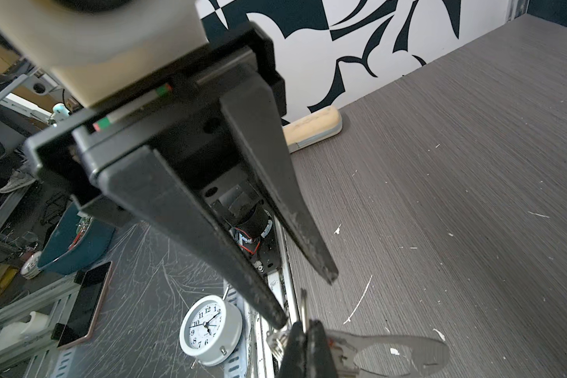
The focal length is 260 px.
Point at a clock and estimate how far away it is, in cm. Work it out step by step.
Position in the image: (213, 321)
Edge pixels: (186, 313), (235, 346)
Size in the image = sqrt((235 - 186)^2 + (346 - 313)^2) = 59 px
Real size: about 9.3 cm
Depth = focal length * real size / size in the image = 260 * 9.3 / 59 = 41.0 cm
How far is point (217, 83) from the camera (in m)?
0.10
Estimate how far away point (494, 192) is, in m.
0.41
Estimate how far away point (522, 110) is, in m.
0.48
